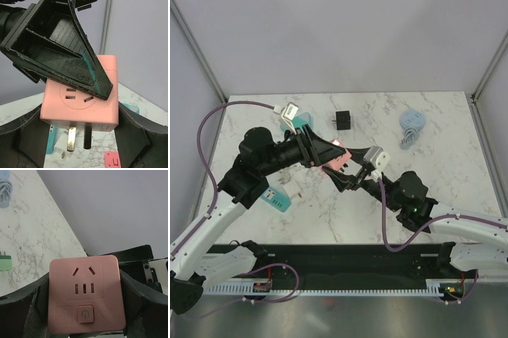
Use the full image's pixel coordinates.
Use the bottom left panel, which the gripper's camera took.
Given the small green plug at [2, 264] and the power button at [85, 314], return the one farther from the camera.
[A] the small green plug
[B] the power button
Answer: A
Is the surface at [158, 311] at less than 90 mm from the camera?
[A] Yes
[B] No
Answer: A
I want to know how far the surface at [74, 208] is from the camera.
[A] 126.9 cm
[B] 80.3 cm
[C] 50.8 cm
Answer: B
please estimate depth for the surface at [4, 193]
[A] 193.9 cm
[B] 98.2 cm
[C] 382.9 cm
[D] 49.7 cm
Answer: D
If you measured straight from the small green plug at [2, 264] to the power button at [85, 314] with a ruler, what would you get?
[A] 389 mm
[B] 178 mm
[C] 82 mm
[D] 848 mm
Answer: A
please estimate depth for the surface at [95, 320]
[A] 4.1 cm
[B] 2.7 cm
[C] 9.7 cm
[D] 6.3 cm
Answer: C
